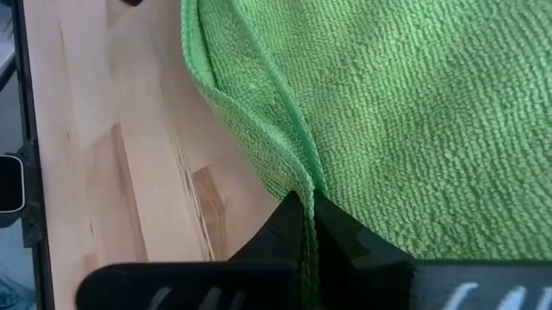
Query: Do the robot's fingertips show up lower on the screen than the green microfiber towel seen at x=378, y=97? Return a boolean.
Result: True
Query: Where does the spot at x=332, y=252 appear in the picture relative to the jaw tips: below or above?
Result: Below
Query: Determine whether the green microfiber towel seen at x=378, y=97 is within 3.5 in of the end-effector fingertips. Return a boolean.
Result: True
